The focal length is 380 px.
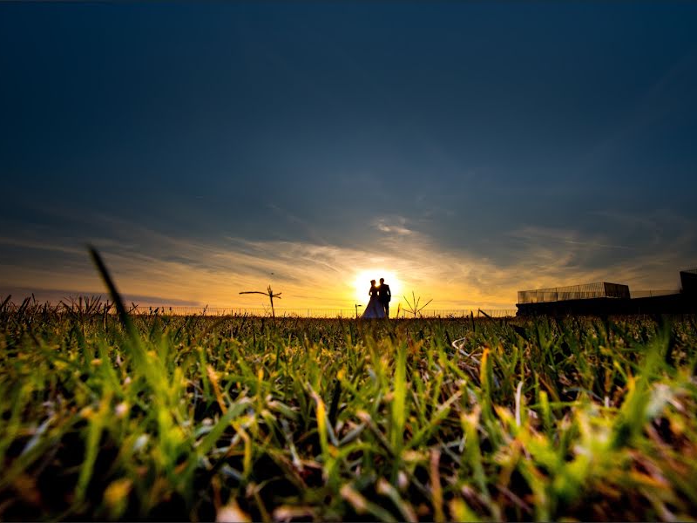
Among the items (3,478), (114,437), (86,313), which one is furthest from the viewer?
(86,313)

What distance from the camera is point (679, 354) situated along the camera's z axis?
75.4 inches

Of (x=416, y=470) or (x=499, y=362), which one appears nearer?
(x=416, y=470)

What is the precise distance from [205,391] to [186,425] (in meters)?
0.38

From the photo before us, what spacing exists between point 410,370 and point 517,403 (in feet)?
2.08

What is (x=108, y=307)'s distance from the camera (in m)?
3.81

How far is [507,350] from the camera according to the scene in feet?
7.83

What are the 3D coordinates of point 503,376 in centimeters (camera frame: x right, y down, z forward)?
(75, 56, 185)

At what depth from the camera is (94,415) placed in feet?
2.74

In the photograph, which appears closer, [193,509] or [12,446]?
[193,509]

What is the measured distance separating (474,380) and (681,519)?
109 centimetres

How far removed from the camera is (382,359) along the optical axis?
162 cm

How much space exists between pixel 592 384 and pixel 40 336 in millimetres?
2917

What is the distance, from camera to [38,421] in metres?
1.15

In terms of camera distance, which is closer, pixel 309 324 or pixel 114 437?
pixel 114 437

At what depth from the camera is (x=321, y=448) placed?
3.80ft

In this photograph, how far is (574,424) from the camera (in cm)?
114

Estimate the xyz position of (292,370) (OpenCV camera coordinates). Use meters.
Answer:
(-0.26, 0.50, 1.73)

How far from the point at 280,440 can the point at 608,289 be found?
49601 millimetres

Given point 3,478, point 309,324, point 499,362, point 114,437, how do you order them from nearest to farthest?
point 3,478 → point 114,437 → point 499,362 → point 309,324

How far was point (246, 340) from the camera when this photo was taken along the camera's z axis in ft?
9.49

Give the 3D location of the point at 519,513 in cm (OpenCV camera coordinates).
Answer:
(39, 58, 87)

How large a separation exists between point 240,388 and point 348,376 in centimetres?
49
